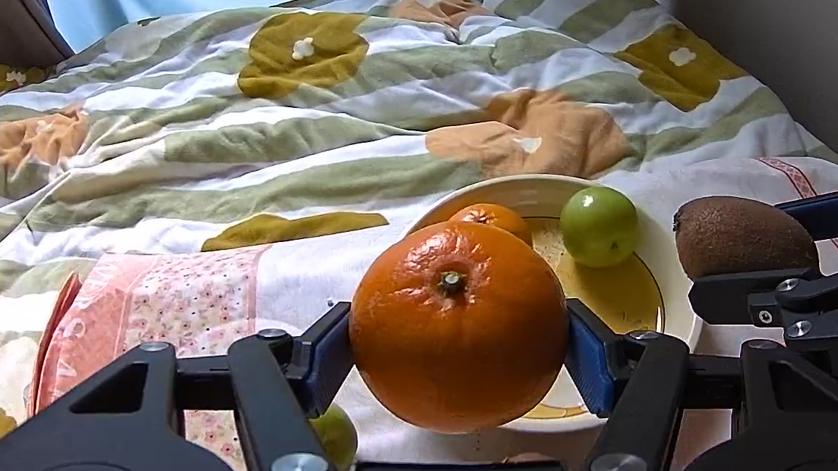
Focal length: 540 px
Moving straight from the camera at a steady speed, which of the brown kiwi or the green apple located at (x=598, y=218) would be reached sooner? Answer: the brown kiwi
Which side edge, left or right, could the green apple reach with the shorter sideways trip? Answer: right
